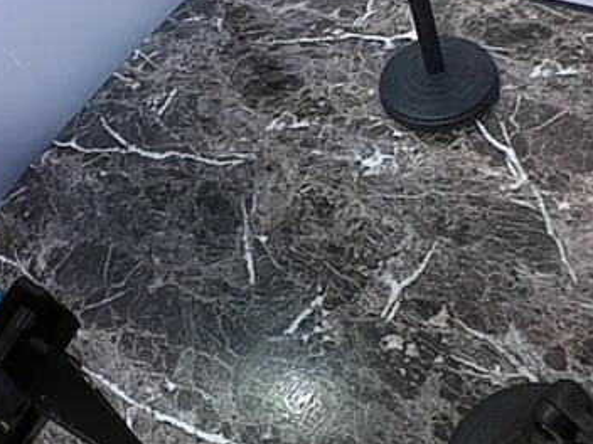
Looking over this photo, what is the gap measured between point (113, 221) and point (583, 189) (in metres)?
0.419

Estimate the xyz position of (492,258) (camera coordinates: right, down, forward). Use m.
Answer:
(0.140, 0.026, 0.395)

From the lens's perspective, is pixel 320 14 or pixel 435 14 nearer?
pixel 435 14

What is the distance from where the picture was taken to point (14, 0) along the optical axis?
1.973 ft

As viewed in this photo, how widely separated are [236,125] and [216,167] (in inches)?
2.07

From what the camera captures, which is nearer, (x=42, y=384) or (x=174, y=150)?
(x=42, y=384)

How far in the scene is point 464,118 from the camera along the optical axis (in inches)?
18.12

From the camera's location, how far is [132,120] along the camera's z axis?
0.623 m

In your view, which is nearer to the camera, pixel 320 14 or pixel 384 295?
pixel 384 295

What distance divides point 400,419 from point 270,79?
1.207 ft

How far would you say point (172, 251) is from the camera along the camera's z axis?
1.618ft

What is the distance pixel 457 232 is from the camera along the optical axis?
1.361ft

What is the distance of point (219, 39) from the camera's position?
0.656 m

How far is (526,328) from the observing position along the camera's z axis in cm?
35.8

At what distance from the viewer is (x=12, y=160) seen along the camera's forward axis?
67.1 cm

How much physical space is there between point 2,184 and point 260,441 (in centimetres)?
50.1

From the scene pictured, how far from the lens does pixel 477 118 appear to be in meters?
0.464

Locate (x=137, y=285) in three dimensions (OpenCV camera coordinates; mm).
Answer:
(-137, 55, 485)

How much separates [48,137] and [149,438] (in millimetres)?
462

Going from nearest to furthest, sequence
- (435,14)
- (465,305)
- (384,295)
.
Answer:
1. (465,305)
2. (384,295)
3. (435,14)

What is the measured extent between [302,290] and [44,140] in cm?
45.6

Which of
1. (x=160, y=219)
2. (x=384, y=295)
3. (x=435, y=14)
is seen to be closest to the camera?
(x=384, y=295)

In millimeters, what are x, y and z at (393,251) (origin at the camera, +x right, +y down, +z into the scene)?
(72, 22, 425)
